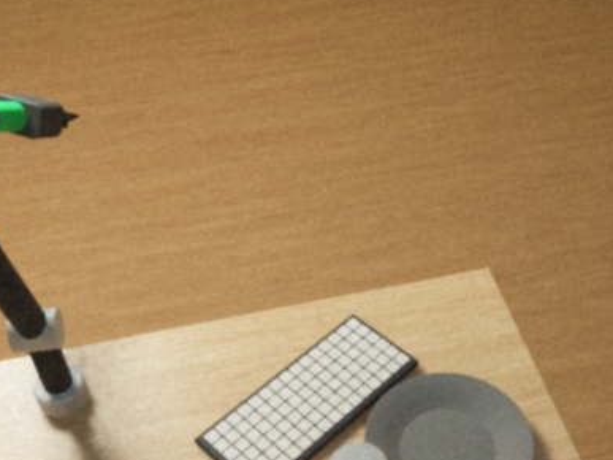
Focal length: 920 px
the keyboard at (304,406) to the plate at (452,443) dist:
0.20 m
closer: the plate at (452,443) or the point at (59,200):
the plate at (452,443)
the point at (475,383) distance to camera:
1.23 m
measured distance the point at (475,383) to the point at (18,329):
0.60 m
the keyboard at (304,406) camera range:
1.23 m
